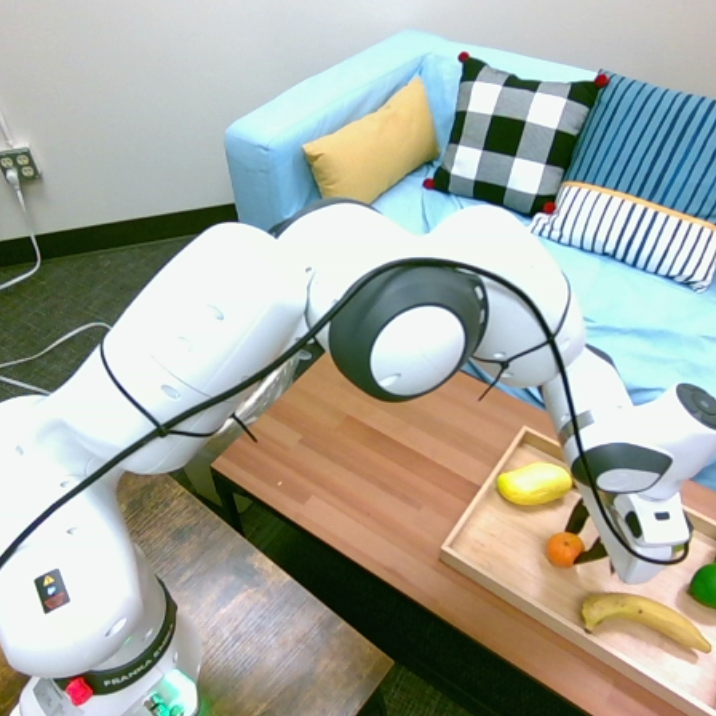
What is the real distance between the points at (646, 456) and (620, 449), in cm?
3.0
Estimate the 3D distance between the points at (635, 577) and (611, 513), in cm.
8.6
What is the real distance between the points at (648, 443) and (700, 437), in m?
0.057
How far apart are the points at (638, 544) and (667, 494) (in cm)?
7.3
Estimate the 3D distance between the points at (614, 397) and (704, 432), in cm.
9.9
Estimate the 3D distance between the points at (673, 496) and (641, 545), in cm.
7.3
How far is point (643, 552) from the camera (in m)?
0.800
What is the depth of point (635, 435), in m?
0.716
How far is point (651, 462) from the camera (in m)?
0.714
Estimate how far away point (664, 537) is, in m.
0.784
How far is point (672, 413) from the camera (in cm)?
71.8
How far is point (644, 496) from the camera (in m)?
0.798
